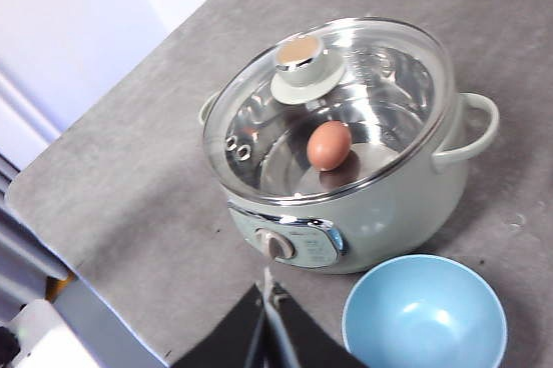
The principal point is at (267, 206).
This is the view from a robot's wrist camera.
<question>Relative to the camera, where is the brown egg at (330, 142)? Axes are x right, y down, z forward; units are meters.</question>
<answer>(0.063, -0.065, 0.454)</answer>
